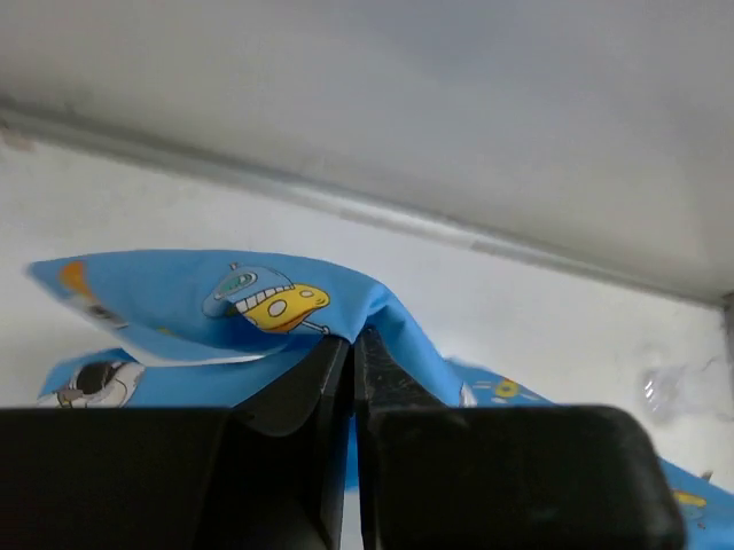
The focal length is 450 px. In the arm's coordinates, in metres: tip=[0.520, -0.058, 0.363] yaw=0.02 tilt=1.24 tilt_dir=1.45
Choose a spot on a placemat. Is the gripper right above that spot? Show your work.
Placemat: pixel (247, 300)
Spot straight below the gripper: (236, 398)
Error right in the picture ≈ -0.034 m (measured in the arm's xy plane; from this camera angle, the point appears right of the landing spot)
Error up in the picture ≈ 0.009 m
Picture right, in the arm's axes = (cos(yaw), sin(yaw)) = (cos(0.02), sin(0.02)) = (1.000, 0.020)
Picture up, in the arm's axes = (-sin(yaw), cos(yaw)) = (-0.020, 1.000)
Move = error right × picture right + error up × picture up = -0.034 × (1.000, 0.020) + 0.009 × (-0.020, 1.000) = (-0.034, 0.008) m
Goal = tip + move = (0.520, -0.058) + (-0.034, 0.008) = (0.486, -0.050) m
Distance to move = √((-0.034)² + 0.008²) = 0.035 m
Lined up (within 0.02 m)? 0.035 ≥ 0.02, so no
